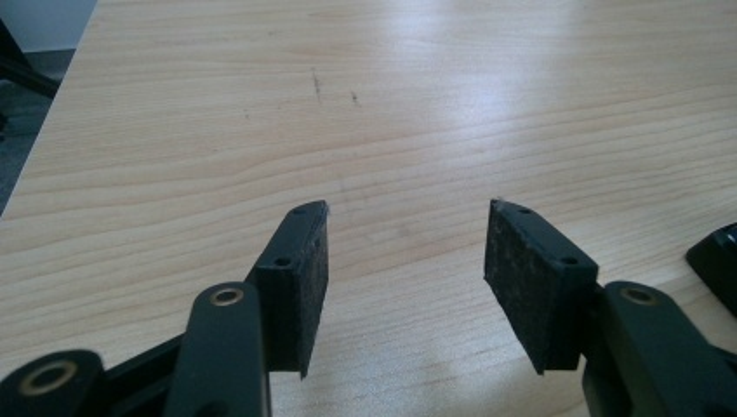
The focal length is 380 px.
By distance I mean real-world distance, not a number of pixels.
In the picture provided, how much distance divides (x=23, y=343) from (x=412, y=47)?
263mm

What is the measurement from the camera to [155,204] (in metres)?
0.172

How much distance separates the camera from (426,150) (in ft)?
0.661

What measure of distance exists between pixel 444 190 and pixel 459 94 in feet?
0.277

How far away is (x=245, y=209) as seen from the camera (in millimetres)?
172

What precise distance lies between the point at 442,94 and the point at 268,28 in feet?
0.474

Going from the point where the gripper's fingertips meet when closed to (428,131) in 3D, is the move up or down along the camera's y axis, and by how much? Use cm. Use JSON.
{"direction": "up", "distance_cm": 4.5}

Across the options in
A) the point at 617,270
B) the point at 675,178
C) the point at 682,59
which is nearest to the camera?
the point at 617,270

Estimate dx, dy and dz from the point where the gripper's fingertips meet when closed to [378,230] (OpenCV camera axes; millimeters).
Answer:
(-6, 8, 55)

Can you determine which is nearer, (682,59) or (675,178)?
(675,178)

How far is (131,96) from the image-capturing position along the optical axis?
22.2cm

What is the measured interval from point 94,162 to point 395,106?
0.162 m

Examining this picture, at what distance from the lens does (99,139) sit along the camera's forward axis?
197 millimetres

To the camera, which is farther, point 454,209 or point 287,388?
point 454,209

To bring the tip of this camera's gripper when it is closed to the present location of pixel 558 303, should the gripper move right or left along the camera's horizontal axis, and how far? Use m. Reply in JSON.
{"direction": "right", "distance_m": 0.026}

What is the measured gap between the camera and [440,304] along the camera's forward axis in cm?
14.5

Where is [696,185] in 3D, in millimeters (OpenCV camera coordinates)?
(168, -12, 192)

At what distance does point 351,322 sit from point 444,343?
0.112 ft

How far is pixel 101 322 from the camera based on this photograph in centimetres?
13.5

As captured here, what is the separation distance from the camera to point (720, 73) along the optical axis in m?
0.264

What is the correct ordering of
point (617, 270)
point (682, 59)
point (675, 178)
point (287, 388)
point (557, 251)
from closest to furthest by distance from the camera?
point (557, 251)
point (287, 388)
point (617, 270)
point (675, 178)
point (682, 59)

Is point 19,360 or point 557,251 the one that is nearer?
point 557,251

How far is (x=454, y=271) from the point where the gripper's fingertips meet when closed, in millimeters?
55

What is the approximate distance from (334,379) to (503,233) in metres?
0.076

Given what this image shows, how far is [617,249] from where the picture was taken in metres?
0.164

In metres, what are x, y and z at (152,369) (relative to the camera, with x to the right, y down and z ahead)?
(-0.037, 0.027, 0.063)

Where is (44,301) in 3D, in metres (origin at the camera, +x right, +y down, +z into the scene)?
(-0.121, 0.035, 0.140)
